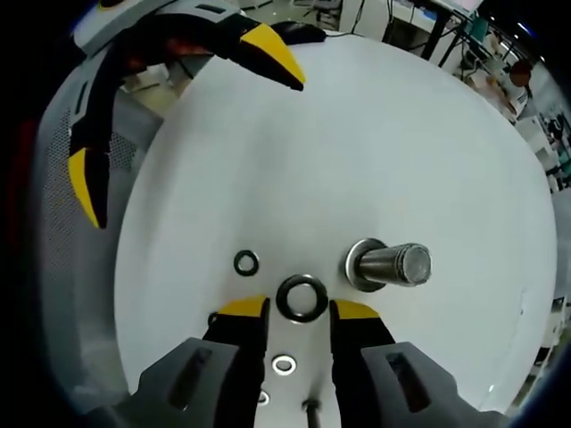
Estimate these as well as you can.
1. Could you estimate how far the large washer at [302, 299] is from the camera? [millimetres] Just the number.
124
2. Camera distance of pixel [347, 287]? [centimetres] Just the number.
12.5
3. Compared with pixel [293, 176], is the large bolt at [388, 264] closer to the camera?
yes
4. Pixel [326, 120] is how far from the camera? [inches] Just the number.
6.3
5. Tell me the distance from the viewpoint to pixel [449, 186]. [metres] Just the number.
0.142
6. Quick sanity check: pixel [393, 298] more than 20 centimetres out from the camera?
no
